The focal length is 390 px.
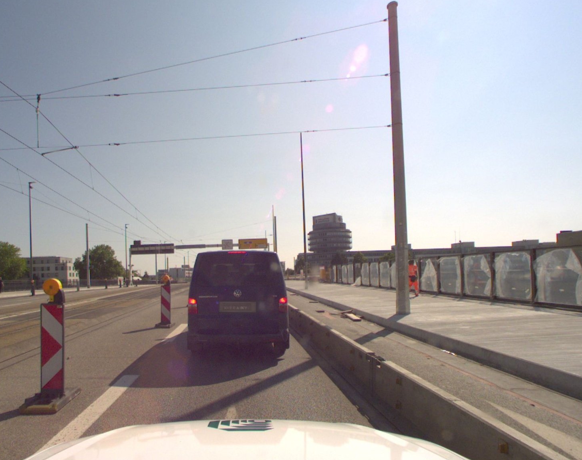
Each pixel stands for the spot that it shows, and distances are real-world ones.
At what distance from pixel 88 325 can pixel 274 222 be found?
48.4 metres

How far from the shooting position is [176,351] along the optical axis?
280 inches

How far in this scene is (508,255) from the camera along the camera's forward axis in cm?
1535

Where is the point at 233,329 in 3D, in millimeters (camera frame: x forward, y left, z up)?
(6496, 1007, -1693)

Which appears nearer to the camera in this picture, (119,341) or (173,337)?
(119,341)

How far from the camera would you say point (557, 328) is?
29.0 feet

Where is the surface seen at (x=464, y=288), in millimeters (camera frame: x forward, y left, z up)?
(17615, -7188, -2511)

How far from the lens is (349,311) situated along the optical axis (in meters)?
14.8

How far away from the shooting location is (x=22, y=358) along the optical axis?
247 inches

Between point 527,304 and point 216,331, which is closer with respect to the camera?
point 216,331

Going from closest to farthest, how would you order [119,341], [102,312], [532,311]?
[119,341], [532,311], [102,312]

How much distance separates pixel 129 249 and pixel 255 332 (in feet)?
251

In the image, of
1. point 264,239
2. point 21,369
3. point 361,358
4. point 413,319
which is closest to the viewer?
point 361,358

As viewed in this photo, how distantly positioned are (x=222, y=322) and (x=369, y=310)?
845 centimetres

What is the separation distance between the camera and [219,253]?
6.86 metres

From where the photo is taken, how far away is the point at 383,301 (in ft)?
55.1

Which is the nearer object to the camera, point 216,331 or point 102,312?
point 216,331

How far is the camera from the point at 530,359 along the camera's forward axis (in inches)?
249

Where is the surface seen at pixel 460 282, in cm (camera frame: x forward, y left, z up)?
(1799, -717, -232)

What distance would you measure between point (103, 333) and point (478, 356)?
831 cm

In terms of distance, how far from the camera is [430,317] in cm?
1144

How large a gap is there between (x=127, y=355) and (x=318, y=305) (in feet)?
41.4

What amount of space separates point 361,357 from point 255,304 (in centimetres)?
222
